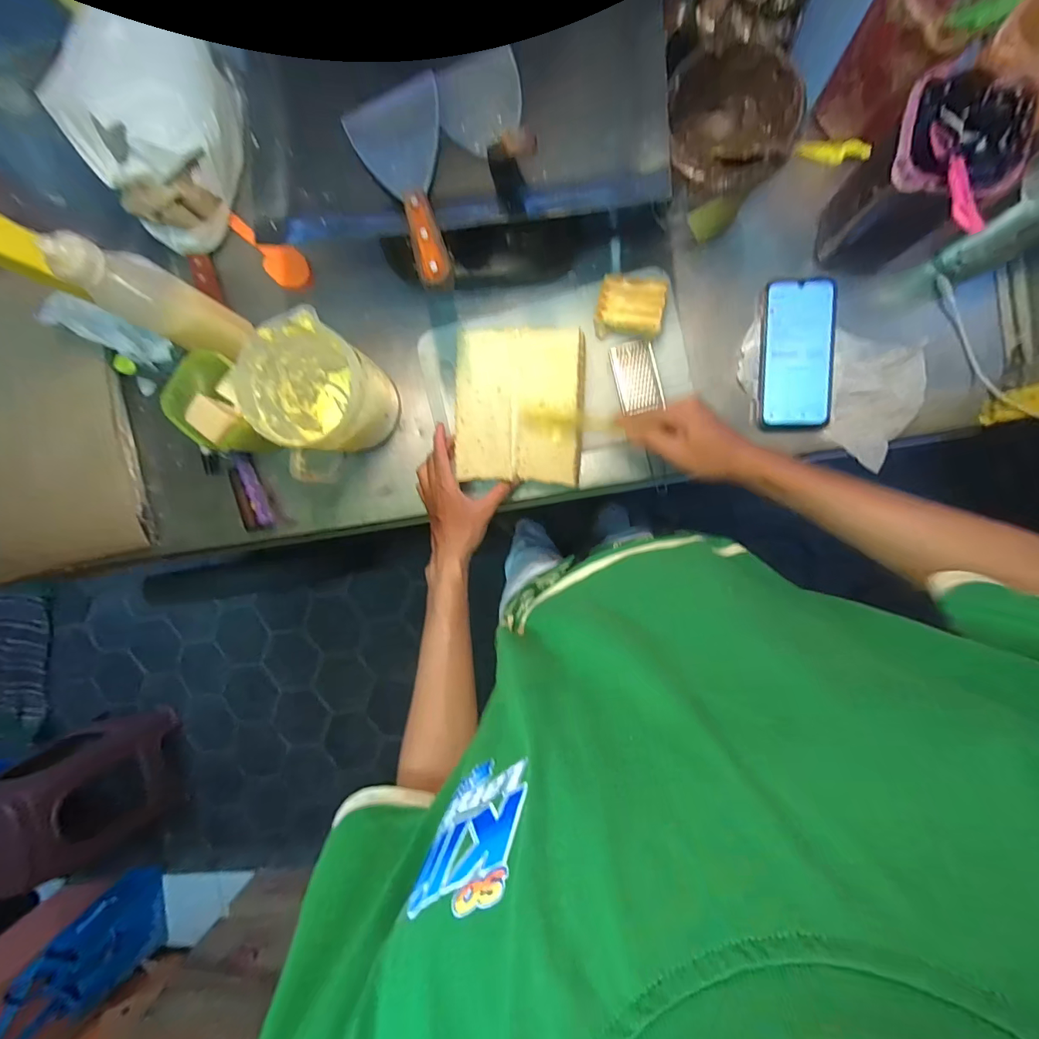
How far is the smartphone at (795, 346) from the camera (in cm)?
52.7
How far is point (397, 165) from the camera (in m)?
0.410
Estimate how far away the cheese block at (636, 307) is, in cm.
52.9
